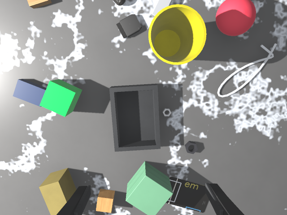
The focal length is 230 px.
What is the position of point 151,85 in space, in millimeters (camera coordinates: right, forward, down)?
(13, 359, -35)

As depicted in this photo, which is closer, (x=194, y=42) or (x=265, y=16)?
(x=194, y=42)

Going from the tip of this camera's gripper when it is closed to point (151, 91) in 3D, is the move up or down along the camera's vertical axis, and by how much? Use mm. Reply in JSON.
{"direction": "up", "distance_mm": 73}

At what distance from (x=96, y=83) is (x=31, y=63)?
113 millimetres

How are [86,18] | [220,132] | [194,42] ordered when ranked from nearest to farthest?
1. [194,42]
2. [86,18]
3. [220,132]

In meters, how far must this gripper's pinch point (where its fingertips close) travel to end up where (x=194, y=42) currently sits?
0.23

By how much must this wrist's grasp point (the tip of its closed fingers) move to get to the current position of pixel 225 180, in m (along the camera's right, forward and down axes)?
(0.150, 0.295, 0.092)

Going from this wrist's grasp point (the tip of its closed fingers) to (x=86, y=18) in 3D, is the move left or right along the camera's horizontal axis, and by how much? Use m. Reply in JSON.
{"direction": "left", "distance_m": 0.095}

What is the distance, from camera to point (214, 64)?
38.3cm

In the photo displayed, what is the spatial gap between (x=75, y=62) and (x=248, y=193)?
15.66 inches

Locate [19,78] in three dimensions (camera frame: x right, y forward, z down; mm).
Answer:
(-209, 382, -50)

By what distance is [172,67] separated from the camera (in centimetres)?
38.3

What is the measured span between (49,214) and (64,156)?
0.12 metres

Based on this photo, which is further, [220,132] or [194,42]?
[220,132]

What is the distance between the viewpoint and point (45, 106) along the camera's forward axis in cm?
34.8

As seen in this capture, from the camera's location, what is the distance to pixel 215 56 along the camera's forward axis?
0.38m

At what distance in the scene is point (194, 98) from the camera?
393 mm

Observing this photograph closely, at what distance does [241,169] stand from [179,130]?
0.14 meters

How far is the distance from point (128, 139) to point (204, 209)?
20.3 centimetres

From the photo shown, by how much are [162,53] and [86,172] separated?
25.3 centimetres

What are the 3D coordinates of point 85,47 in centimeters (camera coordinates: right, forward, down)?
(-9.6, 37.4, -9.9)

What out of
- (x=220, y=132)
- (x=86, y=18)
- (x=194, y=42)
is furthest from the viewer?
(x=220, y=132)

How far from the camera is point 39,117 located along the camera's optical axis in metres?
0.40

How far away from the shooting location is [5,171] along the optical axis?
16.21 inches

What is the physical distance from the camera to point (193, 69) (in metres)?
0.38

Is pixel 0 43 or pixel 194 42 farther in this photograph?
pixel 0 43

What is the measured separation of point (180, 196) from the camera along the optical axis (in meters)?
0.43
